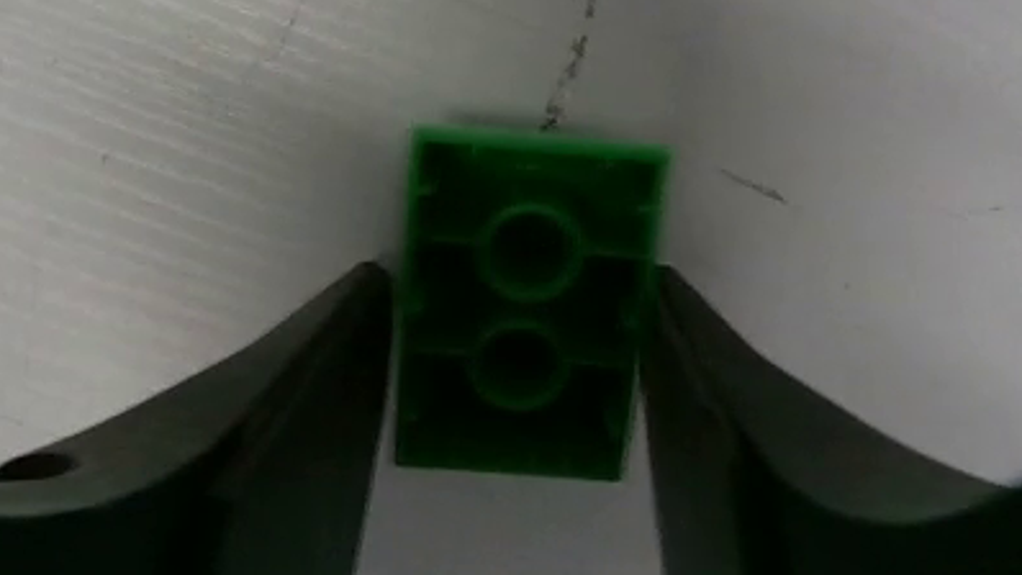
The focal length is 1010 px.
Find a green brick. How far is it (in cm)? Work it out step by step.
Position in the image: (525, 293)
Edges: (512, 471), (542, 134)
Size in pixels = √((542 - 512)² + (471 - 134)²) = 338 px
Actual size ≈ 4.6 cm
Depth = focal length × actual size / size in pixels = 1010 × 4.6 / 338 = 13.7 cm
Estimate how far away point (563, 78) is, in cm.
14.0
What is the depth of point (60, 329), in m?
0.151
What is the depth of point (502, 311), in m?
0.133
